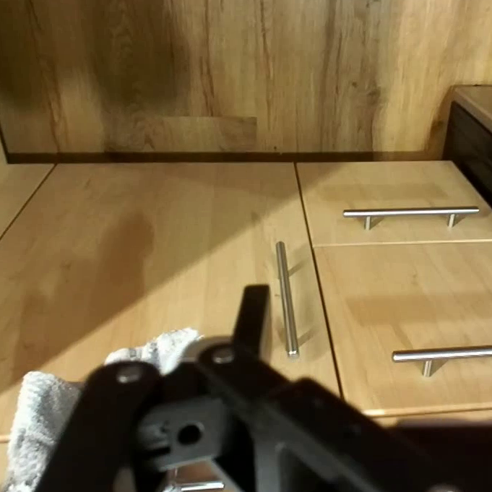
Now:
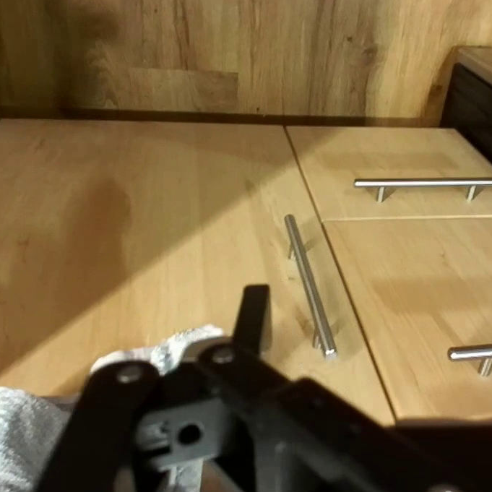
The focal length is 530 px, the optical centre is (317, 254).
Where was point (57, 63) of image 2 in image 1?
[104, 116]
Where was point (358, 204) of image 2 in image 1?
[348, 231]
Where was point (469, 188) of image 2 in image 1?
[449, 216]
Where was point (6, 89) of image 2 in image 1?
[64, 138]
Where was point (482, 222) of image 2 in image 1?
[457, 246]
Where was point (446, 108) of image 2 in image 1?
[447, 142]
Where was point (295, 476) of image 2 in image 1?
on the gripper
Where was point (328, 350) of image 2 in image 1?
[291, 353]
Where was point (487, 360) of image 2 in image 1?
[427, 362]
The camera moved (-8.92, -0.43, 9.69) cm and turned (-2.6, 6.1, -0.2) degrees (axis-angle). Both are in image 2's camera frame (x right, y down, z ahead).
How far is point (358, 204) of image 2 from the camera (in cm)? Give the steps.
Same point in image 1: (348, 231)
Lens distortion: small
With the camera's turn undone = (348, 231) rotated by (2.6, -6.1, 0.2) degrees = (292, 207)
Shift in x = 292 − 358 = -66 px
Pixels from centre = 292 − 317 = -25 px
Depth = (focal length × move right − pixels from centre × move ahead) / shift = (530 × (-8.92) − (-25) × 9.69) / (-66) = (-4727.6 − (-242.25)) / (-66) = -4485.35 / (-66) = 68.0 cm
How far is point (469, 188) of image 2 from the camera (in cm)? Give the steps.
Same point in image 1: (449, 216)
Lens distortion: small
With the camera's turn undone = (449, 216) rotated by (2.6, -6.1, 0.2) degrees = (391, 193)
Shift in x = 391 − 469 = -78 px
Pixels from centre = 391 − 317 = 74 px
Depth = (focal length × move right − pixels from centre × move ahead) / shift = (530 × (-8.92) − 74 × 9.69) / (-78) = (-4727.6 − 717.06) / (-78) = -5444.66 / (-78) = 69.8 cm
